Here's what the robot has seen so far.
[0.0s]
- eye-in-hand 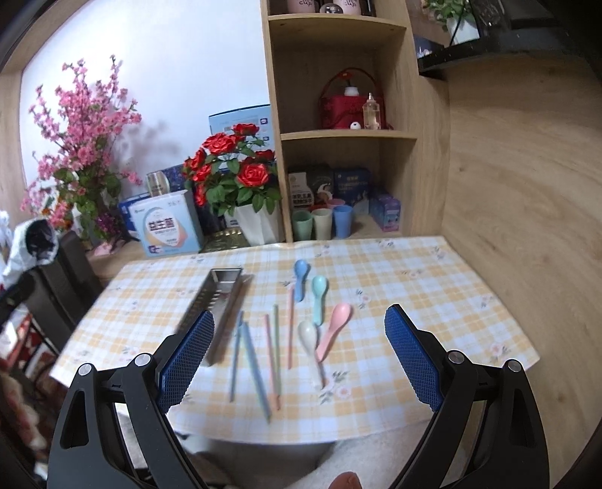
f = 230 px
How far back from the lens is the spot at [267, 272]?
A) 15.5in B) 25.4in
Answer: B
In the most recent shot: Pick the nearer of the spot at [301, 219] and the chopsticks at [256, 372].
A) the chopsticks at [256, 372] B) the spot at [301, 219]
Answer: A
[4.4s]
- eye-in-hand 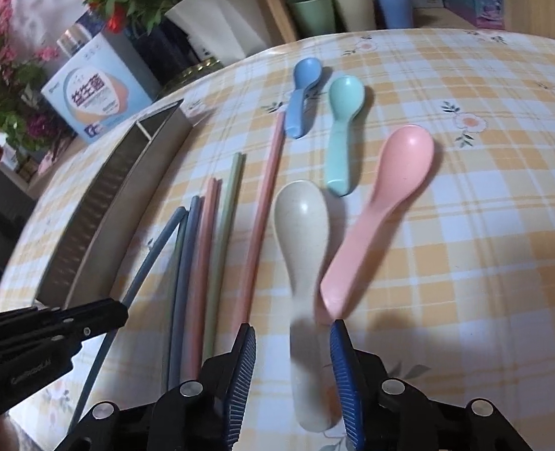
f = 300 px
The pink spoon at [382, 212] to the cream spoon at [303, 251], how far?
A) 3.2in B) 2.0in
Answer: B
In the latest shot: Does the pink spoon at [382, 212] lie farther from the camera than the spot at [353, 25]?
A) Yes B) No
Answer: B
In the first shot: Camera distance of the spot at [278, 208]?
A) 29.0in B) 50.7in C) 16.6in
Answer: A
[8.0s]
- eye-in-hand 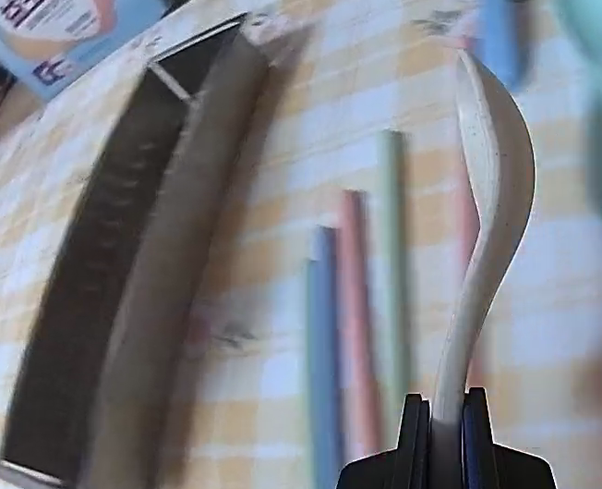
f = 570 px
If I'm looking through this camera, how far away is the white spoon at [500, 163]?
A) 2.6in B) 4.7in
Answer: B
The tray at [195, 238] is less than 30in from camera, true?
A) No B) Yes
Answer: B
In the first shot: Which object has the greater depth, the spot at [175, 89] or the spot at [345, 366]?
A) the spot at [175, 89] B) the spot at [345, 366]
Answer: A
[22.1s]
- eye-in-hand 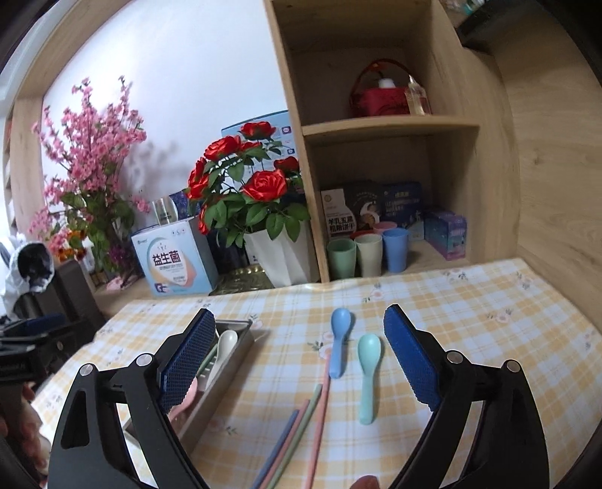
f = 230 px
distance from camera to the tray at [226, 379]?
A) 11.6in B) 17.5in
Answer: A
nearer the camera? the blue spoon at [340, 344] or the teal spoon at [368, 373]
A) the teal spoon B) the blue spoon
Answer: A
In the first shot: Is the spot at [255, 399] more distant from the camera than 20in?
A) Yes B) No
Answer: B
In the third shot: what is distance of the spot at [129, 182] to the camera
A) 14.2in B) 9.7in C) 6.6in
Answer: A
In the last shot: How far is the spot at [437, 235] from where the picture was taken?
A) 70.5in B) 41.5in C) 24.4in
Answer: C
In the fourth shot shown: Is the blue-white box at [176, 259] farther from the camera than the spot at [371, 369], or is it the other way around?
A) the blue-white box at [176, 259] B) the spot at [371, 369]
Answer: A
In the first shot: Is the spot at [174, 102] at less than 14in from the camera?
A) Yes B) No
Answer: B
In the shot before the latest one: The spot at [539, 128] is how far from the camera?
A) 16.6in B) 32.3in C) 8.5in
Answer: C
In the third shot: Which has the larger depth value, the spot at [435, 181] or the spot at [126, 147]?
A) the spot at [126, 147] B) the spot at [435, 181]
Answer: A
